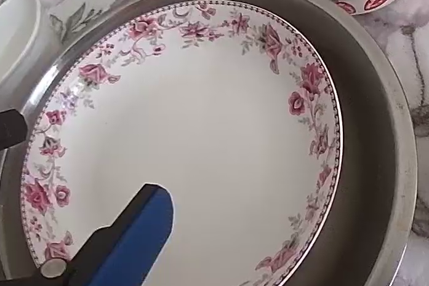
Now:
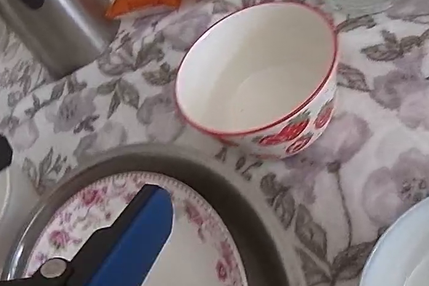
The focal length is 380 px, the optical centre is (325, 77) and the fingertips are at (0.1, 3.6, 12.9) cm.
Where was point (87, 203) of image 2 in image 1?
[136, 34]
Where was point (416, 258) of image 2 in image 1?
out of view
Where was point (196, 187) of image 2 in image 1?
[280, 13]
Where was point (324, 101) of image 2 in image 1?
out of view
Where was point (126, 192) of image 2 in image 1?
[188, 22]
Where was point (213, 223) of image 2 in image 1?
[296, 48]
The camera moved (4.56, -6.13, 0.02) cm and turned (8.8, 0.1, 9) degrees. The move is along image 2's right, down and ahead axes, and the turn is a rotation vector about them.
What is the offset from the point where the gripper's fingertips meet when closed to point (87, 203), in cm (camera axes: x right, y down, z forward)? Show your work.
In image 1: (136, 34)
Lens distortion: too large to triangulate
Depth by eye ~ 21.1 cm
Right of the camera ~ -16.2 cm
Down from the camera ~ 8.6 cm
From the fingertips = (right, down, depth) - fingertips = (-16.2, 8.6, 21.1) - (0.1, 3.6, 12.9) = (-16.3, 5.0, 8.2) cm
Is that point where the fingertips would close? no
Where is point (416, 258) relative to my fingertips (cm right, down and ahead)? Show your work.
In image 1: out of view, so can't triangulate
Depth by eye ~ 17.0 cm
Right of the camera ~ 4.5 cm
Down from the camera ~ 9.0 cm
From the fingertips = (right, down, depth) - fingertips = (4.5, 9.0, 17.0) - (0.1, 3.6, 12.9) = (4.4, 5.4, 4.1) cm
Is that point where the fingertips would close? no
